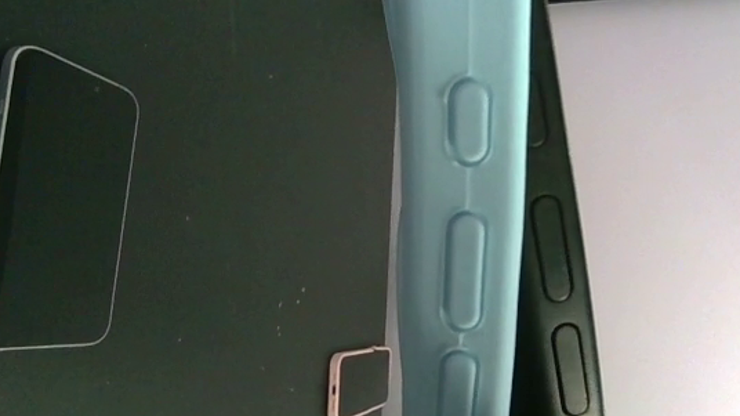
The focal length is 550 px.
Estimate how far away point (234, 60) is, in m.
0.410
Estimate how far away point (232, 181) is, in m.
0.415
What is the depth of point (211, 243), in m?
0.396
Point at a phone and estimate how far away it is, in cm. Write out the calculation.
Position in the image: (68, 122)
Edges: (69, 61), (69, 346)
Size in pixels = 346 - 61 = 285 px
True size ~ 15.0 cm
Distance = focal length * true size / size in pixels = 550 * 15.0 / 285 = 28.9 cm
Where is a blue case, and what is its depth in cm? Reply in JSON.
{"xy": [457, 0], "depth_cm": 4.7}
